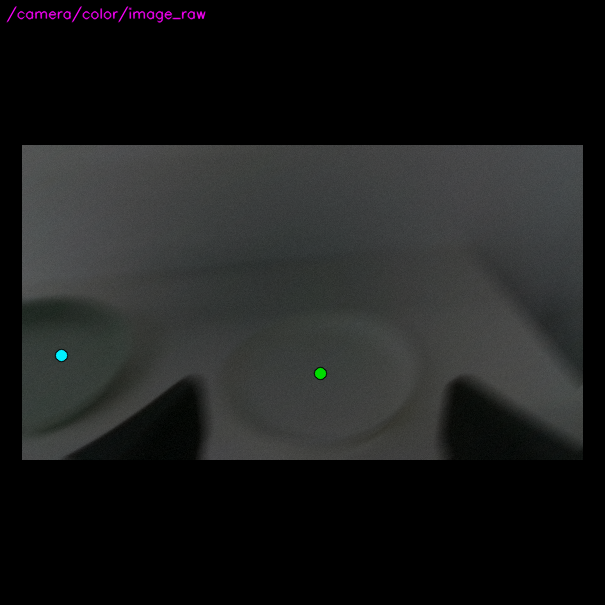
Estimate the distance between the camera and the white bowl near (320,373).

379 mm

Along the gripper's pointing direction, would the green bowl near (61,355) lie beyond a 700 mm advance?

no

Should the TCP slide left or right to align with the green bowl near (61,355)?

left

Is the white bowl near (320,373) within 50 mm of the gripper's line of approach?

no

